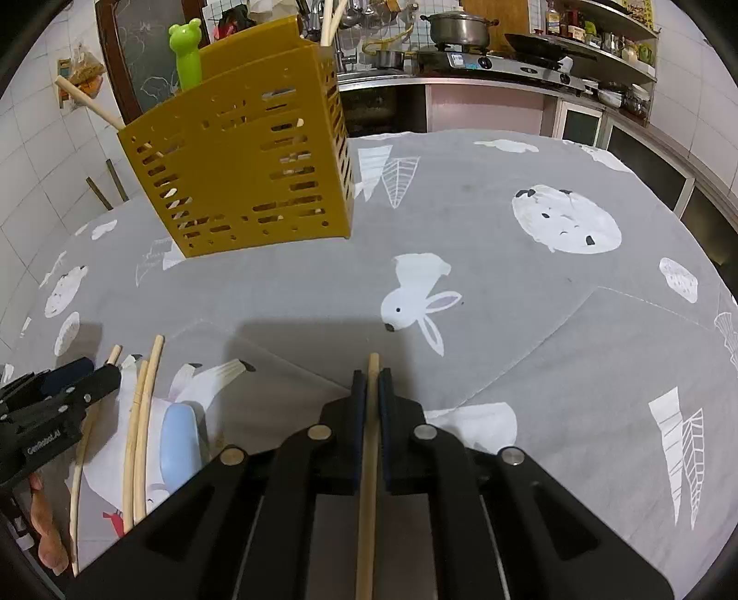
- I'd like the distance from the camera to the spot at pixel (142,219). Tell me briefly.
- 270 millimetres or so.
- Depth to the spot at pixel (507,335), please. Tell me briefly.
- Estimated at 131 millimetres.
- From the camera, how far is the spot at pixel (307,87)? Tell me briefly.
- Somewhere near 114 millimetres.
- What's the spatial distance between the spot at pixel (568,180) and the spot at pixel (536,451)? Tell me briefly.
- Looks like 262 millimetres.
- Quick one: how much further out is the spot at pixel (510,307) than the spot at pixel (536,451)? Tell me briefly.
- Estimated 46 millimetres.
